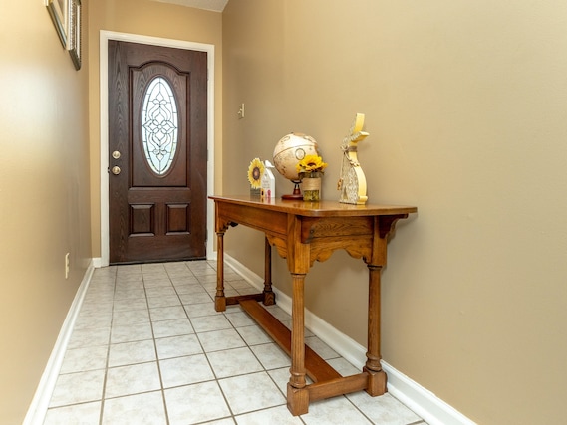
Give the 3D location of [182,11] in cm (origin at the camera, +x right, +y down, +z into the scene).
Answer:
(-96, -193, 378)

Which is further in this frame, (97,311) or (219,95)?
(219,95)

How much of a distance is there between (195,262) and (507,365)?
317 centimetres

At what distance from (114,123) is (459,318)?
11.1 ft

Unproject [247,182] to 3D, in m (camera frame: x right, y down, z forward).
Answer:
(-0.29, -0.25, 3.23)

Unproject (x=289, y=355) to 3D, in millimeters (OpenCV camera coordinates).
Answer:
(28, 650, 1779)

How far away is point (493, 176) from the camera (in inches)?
42.8

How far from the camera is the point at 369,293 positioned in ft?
4.91

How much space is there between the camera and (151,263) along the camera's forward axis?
3777 mm

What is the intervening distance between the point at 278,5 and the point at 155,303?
2081 mm

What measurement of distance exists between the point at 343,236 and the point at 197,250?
9.19ft

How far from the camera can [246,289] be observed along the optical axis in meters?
2.97

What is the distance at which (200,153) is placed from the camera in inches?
154

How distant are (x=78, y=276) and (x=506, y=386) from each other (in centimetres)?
244

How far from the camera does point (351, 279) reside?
5.82ft

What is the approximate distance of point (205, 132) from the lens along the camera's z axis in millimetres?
3921

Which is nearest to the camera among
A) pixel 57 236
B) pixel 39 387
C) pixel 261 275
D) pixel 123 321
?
pixel 39 387

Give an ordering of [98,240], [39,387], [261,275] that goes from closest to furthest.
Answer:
[39,387]
[261,275]
[98,240]

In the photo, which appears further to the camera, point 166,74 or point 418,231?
point 166,74

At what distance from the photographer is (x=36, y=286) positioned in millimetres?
1393

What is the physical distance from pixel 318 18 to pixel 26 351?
1.89 metres

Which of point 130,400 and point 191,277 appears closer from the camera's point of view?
point 130,400

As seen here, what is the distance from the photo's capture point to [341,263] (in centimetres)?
186
